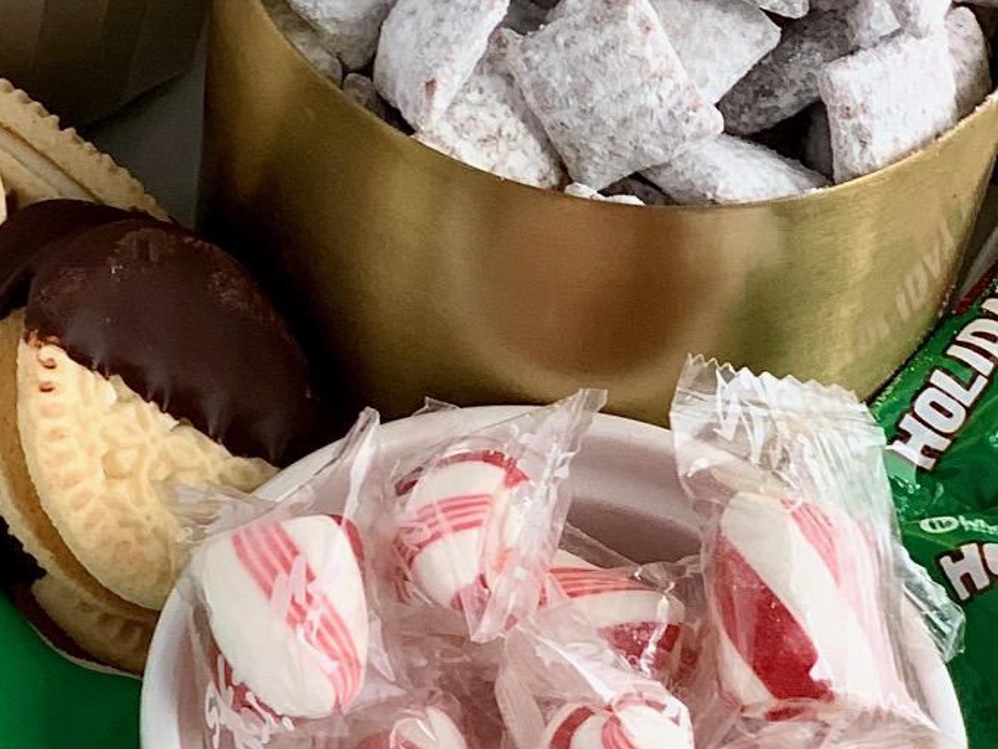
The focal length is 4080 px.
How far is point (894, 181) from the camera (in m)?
0.457
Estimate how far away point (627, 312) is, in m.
0.470
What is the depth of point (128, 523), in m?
0.472
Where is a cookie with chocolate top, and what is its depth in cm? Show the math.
Position in the image: (121, 394)
Endpoints: (116, 212), (131, 608)
Size in the image = √((131 − 116)² + (608 − 212)²) = 396 px
Real size ≈ 4.6 cm
Depth = focal length × real size ÷ size in the image = 4080 × 4.6 ÷ 396 = 47.4 cm
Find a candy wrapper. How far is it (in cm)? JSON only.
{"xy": [796, 582], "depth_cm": 44.5}
